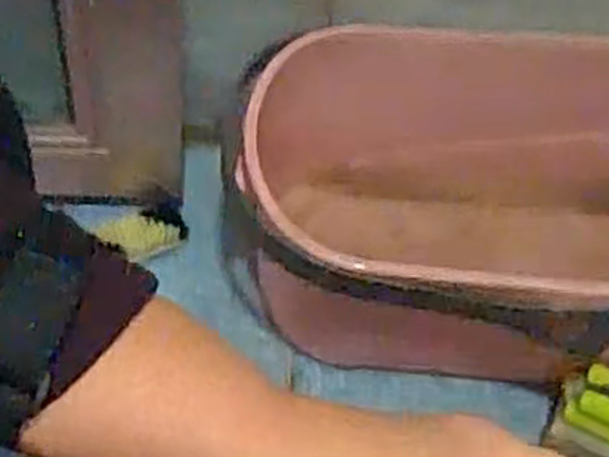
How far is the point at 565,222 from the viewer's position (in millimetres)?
910

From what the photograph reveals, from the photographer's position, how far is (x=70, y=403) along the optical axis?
28.0 centimetres

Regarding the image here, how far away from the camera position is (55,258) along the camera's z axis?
28.2cm

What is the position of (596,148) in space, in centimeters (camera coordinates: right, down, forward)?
(24.4, -7.0, 86.3)

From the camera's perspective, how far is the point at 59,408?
0.280 metres

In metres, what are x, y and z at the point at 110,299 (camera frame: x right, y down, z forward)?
(-0.057, 0.020, 0.286)

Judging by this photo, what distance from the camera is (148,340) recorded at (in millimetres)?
292

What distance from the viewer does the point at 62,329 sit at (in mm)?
277

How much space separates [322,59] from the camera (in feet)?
2.702

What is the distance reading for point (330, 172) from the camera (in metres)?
0.901

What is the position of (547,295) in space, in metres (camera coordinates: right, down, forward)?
(0.154, 0.041, 0.665)

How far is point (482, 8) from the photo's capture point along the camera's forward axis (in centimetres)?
79.4
